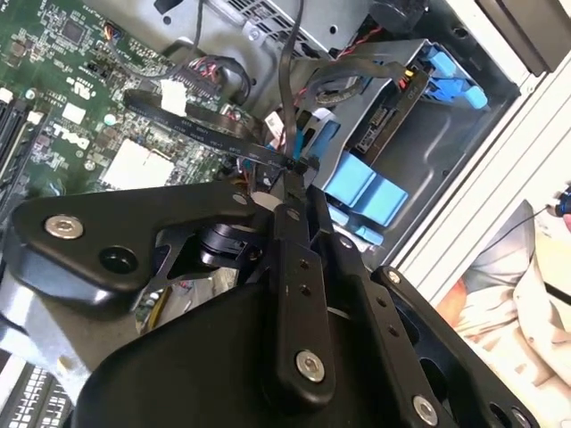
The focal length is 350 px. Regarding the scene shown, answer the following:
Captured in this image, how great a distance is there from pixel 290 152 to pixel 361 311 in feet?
0.48

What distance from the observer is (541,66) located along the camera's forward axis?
0.20m

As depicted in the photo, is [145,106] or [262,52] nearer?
[145,106]

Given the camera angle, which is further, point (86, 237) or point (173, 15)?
point (173, 15)

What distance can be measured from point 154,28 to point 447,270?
462 mm

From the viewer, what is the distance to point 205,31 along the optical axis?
0.28m

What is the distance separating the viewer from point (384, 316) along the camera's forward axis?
86 mm

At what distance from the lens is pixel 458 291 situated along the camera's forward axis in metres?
0.67

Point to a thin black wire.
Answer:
[287, 72]

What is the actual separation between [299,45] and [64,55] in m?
0.17

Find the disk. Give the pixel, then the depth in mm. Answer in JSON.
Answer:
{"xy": [392, 109], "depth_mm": 199}

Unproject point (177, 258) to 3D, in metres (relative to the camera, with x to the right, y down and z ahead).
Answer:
(-0.031, 0.013, 0.103)

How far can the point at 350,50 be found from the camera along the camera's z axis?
243 mm

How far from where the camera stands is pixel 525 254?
0.75m

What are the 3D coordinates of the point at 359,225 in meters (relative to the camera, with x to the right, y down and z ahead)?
(0.048, 0.008, 0.228)

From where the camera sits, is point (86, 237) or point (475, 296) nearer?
point (86, 237)

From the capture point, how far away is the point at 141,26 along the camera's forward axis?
0.27 m

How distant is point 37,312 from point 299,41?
24.1 centimetres

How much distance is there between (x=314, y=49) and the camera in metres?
0.24
